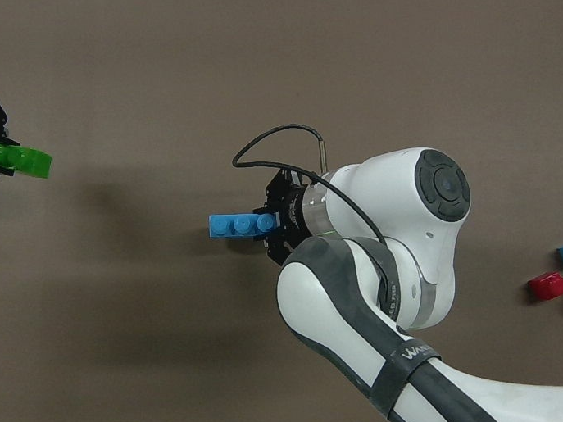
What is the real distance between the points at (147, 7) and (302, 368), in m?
0.611
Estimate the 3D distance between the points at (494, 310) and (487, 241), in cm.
10.5
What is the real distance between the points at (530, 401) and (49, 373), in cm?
68.3
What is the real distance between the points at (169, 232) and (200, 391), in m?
0.241
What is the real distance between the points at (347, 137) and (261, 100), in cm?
14.6
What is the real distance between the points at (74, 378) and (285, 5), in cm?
65.9
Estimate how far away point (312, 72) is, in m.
0.883
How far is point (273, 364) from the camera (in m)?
0.837
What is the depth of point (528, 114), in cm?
87.6
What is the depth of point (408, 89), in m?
0.882
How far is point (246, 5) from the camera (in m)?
0.893
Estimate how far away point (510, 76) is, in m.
0.883
